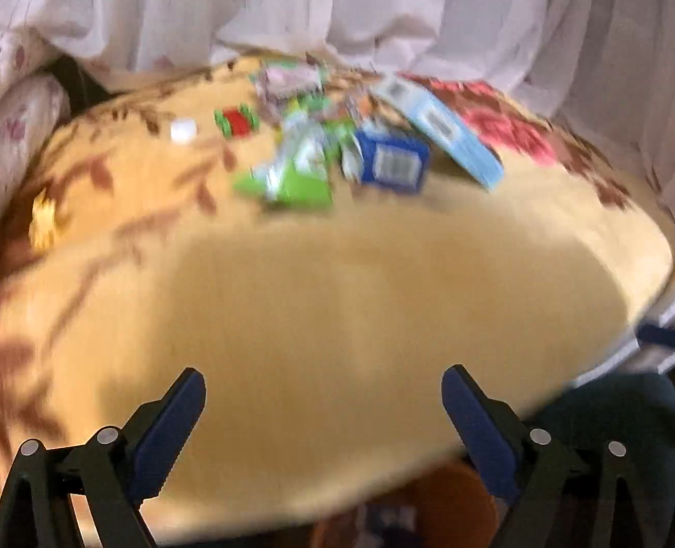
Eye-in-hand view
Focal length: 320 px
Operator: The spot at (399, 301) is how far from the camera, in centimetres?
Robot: 17.4 cm
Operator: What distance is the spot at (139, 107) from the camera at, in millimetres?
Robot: 378 mm
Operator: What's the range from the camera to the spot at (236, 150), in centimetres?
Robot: 29.2 cm
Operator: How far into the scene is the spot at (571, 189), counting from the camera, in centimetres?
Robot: 34.8 cm
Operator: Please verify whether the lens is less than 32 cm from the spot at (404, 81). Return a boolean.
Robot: true
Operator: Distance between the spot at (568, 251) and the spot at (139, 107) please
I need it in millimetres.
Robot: 591 mm
